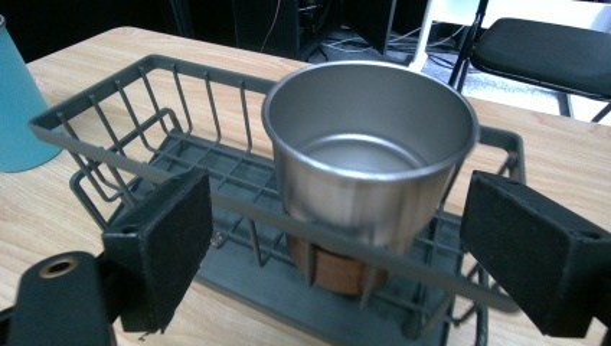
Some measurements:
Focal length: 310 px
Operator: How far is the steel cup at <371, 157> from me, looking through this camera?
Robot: ~16.2 cm
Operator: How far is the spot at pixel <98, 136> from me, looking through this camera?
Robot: ~31.6 cm
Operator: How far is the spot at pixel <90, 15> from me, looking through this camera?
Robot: ~112.2 cm
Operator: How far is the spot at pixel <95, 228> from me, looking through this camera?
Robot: ~23.5 cm
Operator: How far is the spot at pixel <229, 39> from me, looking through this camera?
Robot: ~151.6 cm
